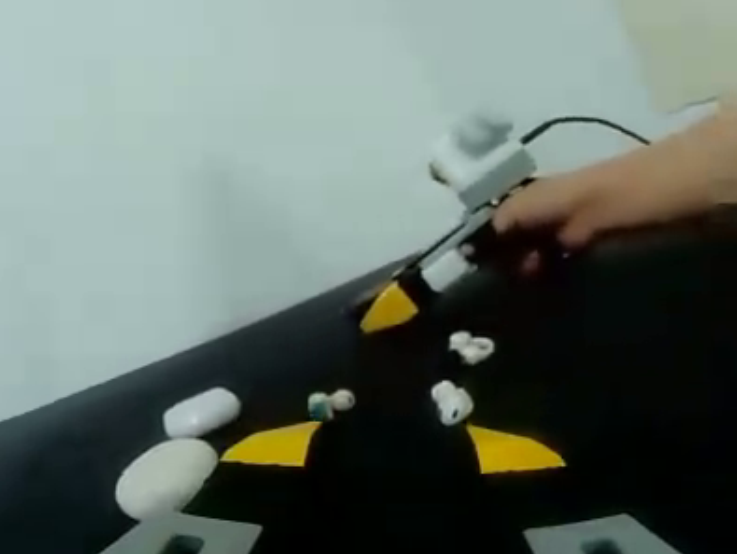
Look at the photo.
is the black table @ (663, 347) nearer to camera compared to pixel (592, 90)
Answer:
yes
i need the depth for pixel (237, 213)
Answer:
I'd estimate 63.5cm.
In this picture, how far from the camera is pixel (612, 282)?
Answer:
About 27.7cm from the camera.
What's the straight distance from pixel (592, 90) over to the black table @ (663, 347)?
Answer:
About 63.5cm.
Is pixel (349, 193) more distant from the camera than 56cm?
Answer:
yes
